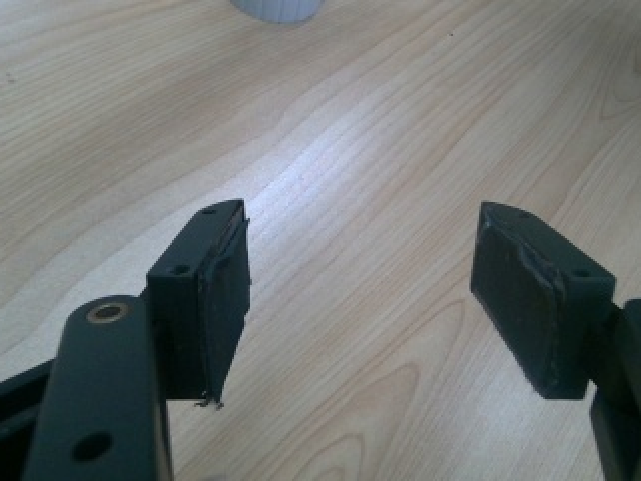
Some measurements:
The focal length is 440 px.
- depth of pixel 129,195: 18.3 centimetres
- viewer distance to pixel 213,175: 19.6 centimetres
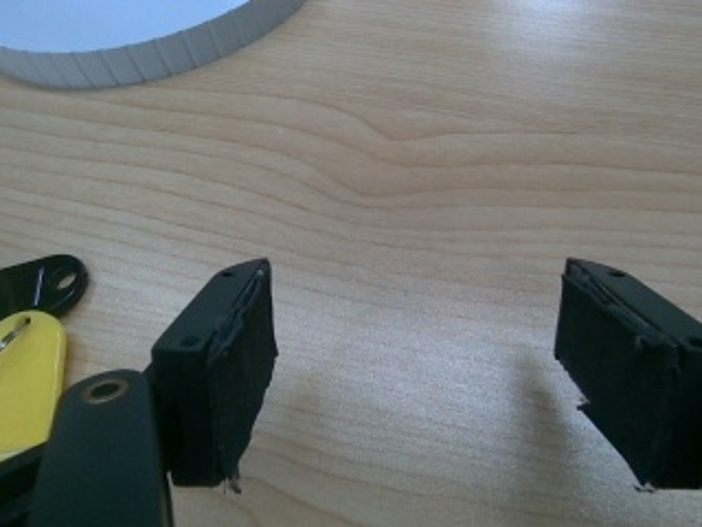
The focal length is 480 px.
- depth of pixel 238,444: 7.3 centimetres
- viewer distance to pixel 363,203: 14.7 centimetres
